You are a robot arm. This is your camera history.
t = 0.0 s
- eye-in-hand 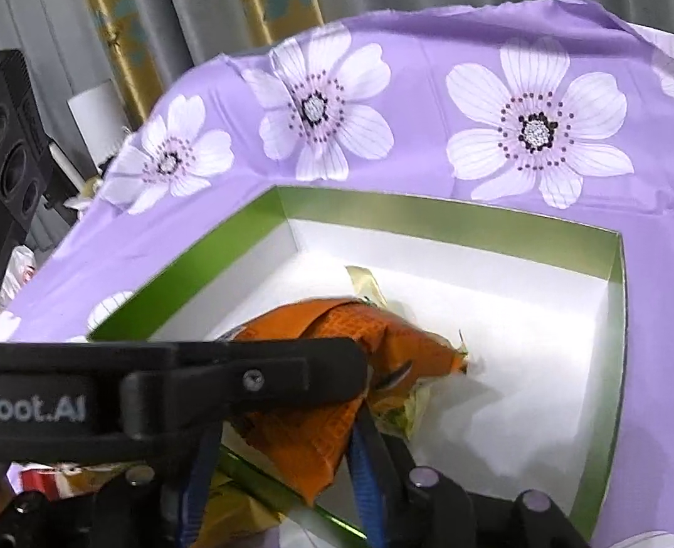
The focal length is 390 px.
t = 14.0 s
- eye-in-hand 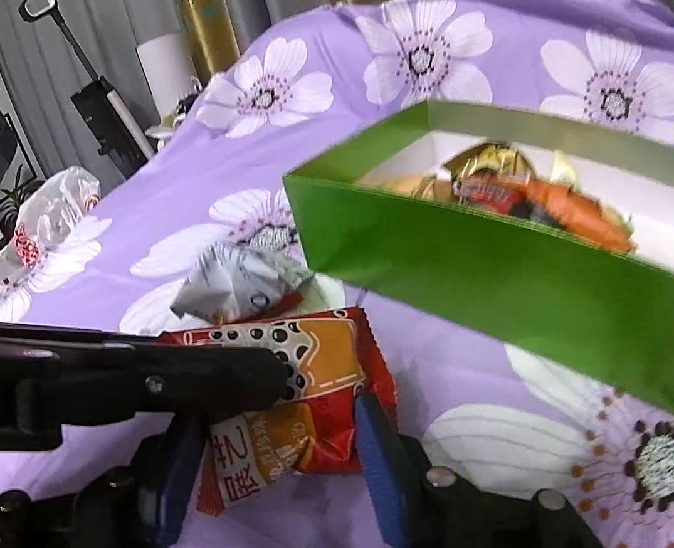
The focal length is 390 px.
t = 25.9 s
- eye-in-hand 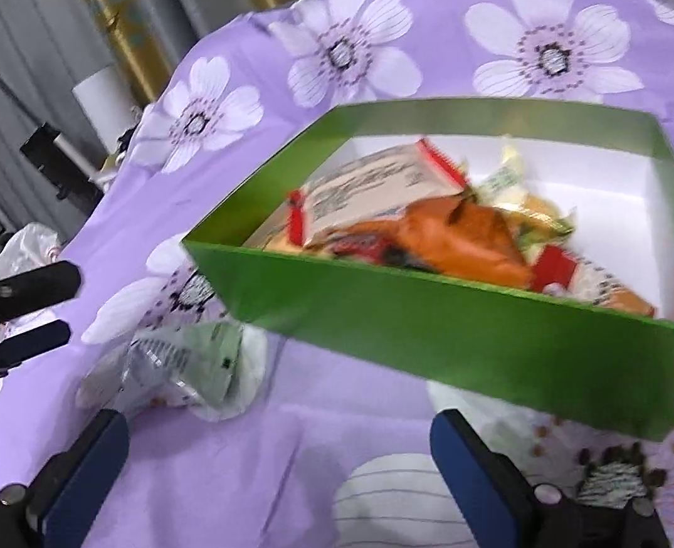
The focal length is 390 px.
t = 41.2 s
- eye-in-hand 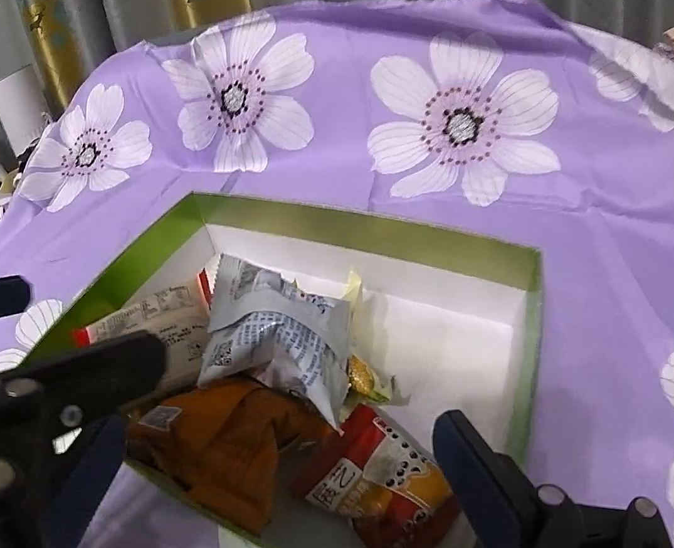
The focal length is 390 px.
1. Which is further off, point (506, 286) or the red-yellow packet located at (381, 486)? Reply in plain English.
Point (506, 286).
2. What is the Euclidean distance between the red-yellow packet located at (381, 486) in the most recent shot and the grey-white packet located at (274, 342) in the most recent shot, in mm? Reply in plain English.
Looks like 90 mm.
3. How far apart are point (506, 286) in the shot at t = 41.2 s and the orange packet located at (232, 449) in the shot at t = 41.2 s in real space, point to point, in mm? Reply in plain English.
I get 194 mm.
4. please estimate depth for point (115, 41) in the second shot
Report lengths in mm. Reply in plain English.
Roughly 1140 mm from the viewpoint.
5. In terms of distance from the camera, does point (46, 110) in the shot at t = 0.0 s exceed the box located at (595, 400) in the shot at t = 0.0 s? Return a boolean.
True
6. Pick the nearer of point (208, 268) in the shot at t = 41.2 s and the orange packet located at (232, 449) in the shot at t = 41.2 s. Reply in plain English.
That's the orange packet located at (232, 449) in the shot at t = 41.2 s.
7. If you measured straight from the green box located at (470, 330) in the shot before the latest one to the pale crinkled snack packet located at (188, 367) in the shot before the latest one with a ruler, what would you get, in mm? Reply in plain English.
It comes to 146 mm.
